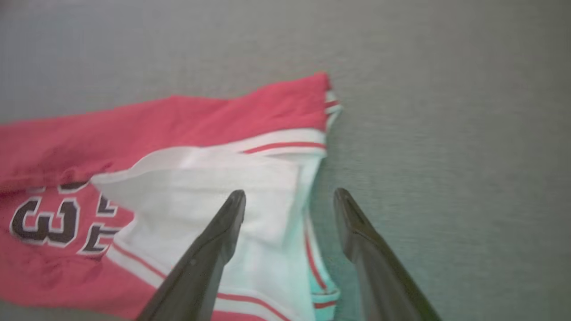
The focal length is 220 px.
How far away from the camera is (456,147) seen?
0.163m

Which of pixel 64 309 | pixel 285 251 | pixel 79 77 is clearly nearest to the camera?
pixel 285 251

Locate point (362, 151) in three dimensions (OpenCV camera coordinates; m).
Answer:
(0.060, -0.021, 0.171)

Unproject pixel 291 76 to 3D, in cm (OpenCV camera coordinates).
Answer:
(0.6, -9.2, 19.8)

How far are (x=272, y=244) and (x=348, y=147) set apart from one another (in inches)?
3.68

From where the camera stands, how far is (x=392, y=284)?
0.064 metres

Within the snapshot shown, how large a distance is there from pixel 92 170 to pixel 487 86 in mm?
341

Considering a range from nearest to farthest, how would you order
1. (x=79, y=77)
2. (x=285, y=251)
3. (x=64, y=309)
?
(x=285, y=251) → (x=64, y=309) → (x=79, y=77)

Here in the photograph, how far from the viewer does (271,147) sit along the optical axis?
0.157 metres

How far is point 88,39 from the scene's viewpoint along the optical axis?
0.895 ft

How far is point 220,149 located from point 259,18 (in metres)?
0.163

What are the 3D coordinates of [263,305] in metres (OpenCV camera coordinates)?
(-0.015, 0.083, 0.142)

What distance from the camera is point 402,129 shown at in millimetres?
172

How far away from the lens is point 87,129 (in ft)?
0.613

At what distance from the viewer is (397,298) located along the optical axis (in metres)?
0.060

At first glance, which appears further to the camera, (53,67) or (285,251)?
(53,67)

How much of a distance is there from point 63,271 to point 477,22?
0.421 m

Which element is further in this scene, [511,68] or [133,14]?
[133,14]

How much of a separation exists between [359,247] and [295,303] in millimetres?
83

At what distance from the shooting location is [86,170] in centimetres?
18.7

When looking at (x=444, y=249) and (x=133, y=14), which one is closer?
(x=444, y=249)

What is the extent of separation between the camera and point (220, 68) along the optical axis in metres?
0.213

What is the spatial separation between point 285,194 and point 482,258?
14.0 centimetres
